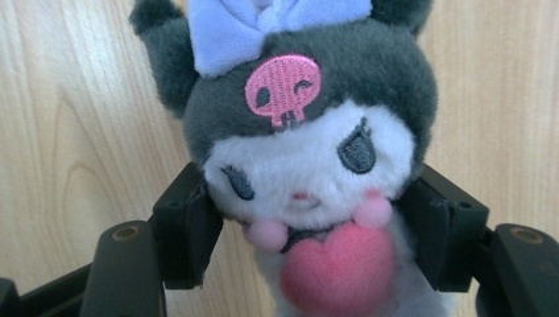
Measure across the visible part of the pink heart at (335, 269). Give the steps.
Real size ≈ 2.9 cm
Edge pixels: (281, 269), (394, 269)
Apparent size = 394 - 281 = 113 px
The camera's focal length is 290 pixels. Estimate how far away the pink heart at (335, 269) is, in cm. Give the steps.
Depth = focal length · real size / apparent size = 290 · 2.9 / 113 = 7.4 cm
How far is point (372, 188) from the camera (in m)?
0.07
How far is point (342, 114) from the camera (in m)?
0.07
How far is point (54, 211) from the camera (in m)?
0.13
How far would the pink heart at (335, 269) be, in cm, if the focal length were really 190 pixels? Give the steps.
Depth = focal length · real size / apparent size = 190 · 2.9 / 113 = 4.9 cm
